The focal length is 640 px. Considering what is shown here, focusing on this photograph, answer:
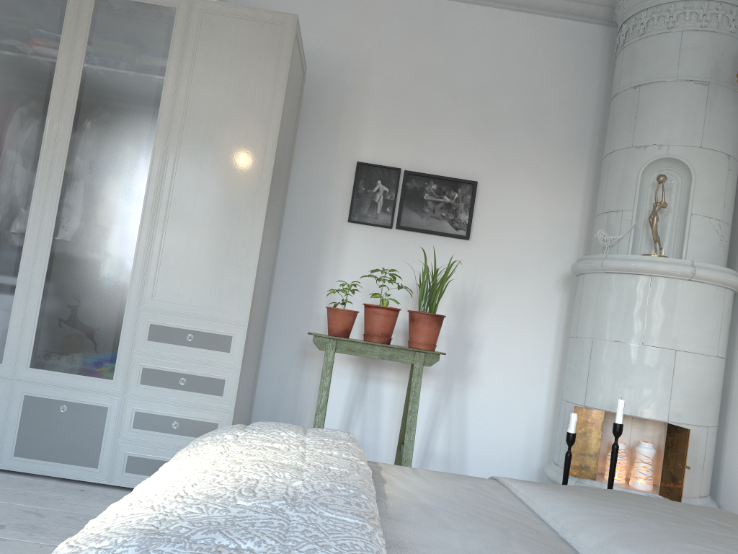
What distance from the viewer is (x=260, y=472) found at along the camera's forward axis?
3.28ft

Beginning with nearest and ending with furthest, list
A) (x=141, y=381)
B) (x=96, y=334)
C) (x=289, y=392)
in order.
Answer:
(x=141, y=381)
(x=289, y=392)
(x=96, y=334)

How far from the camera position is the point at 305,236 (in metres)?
3.56

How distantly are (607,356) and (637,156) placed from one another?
0.95m

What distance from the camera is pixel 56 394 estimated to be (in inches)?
108

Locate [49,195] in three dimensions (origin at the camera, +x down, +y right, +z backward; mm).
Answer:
(-408, -1393, -2785)

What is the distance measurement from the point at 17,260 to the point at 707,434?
5517 mm

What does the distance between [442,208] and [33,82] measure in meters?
4.26

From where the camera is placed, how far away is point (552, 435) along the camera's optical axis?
3547mm

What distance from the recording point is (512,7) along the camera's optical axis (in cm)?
364

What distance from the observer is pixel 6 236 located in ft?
17.3

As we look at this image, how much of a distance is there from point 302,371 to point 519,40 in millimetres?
2241

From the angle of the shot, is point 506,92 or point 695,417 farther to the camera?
point 506,92

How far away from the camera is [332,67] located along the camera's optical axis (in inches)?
142

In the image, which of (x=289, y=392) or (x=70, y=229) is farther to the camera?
(x=70, y=229)

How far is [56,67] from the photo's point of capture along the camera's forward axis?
9.23ft

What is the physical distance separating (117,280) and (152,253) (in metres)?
2.66

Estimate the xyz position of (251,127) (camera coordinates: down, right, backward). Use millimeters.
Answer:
(-714, -522, -2830)

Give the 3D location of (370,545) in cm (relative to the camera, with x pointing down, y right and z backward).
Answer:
(31, 0, -76)

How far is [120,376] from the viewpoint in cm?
276

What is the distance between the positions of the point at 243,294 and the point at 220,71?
100 centimetres

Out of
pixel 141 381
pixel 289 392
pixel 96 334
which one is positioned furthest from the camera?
pixel 96 334

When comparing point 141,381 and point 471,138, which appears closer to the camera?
point 141,381
